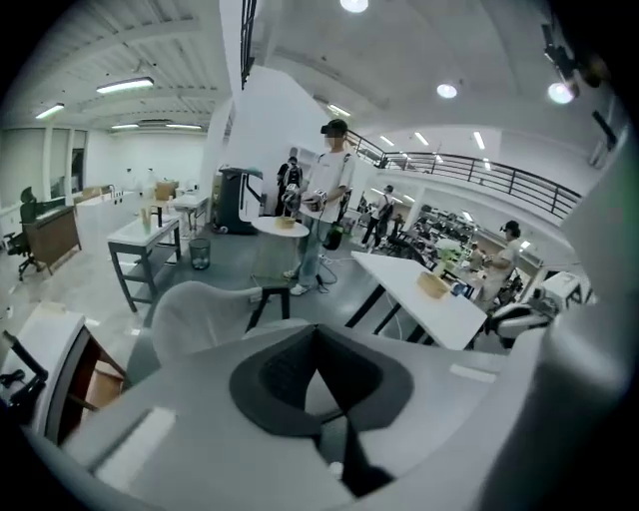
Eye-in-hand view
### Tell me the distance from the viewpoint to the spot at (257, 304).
56.5 cm.

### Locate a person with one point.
(324, 201)

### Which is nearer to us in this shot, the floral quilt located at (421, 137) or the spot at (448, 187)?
I'd need a view that shows the floral quilt, and this one doesn't.

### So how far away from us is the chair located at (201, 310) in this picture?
35.0 cm, roughly.

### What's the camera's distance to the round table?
The camera is 107.9 cm from the round table.

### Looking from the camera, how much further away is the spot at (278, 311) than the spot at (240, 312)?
72.8 cm behind.

